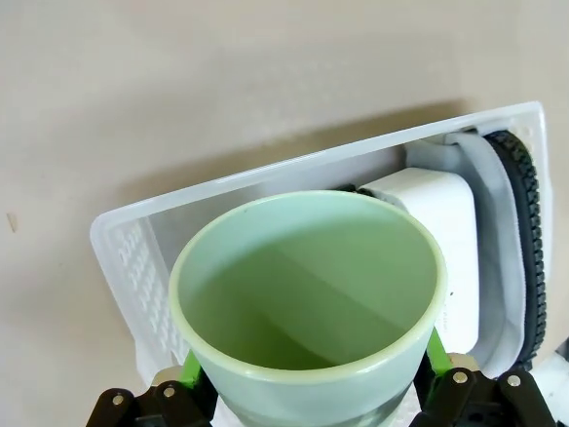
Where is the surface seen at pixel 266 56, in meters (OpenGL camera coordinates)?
(-0.012, 0.104, -0.216)

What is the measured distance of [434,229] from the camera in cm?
19.2

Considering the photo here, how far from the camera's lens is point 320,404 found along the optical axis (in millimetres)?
75

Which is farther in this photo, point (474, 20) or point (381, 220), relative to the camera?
point (474, 20)

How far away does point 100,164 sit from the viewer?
0.20m

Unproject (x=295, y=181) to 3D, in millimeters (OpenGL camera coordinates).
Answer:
(7, 21, -230)

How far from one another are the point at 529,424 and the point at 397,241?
7.2 centimetres

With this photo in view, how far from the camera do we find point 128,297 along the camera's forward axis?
144 mm

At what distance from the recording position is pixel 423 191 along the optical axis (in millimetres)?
191

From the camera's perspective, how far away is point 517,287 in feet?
0.61

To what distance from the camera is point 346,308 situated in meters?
0.14

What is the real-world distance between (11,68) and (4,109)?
2.7 centimetres

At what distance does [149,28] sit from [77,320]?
196mm

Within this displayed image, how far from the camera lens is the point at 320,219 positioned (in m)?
0.13

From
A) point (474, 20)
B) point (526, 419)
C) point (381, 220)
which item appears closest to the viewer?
point (526, 419)

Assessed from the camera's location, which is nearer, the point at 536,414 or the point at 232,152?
the point at 536,414

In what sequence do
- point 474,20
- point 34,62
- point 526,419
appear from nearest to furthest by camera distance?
1. point 526,419
2. point 34,62
3. point 474,20

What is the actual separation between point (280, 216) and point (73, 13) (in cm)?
19.1

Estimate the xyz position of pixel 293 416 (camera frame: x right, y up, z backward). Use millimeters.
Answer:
(2, -52, -80)

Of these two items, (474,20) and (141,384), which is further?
(474,20)

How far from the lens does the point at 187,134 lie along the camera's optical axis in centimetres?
20.9

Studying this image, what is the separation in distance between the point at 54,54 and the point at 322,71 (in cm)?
17.9

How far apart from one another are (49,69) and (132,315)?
0.16 meters
